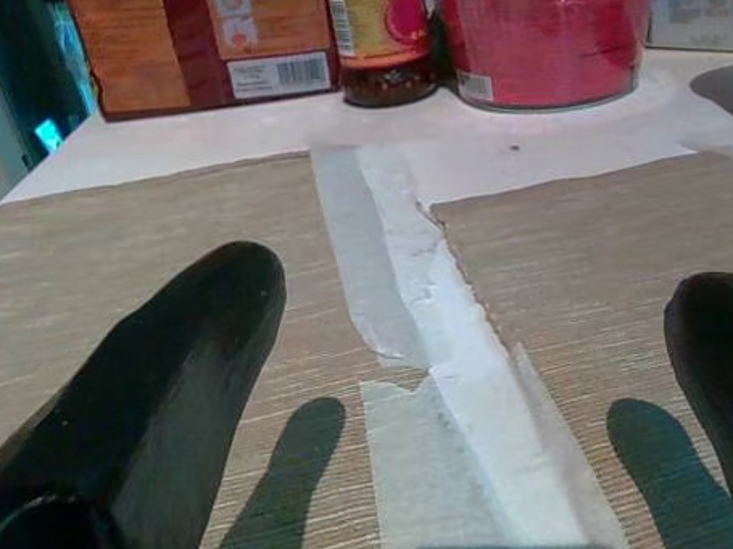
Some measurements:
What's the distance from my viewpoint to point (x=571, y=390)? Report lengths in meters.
In camera coordinates, point (x=571, y=390) has a depth of 0.155 meters.
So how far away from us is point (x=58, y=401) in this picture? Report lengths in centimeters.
Point (x=58, y=401) has a depth from the camera of 6.9 centimeters.
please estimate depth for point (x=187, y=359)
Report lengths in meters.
The distance from the camera to point (x=187, y=359) is 0.076 meters.
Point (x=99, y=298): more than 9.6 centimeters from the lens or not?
yes
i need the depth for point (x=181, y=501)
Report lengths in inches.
In this image, the depth of point (x=181, y=501) is roughly 3.0 inches.
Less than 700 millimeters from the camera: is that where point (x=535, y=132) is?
yes
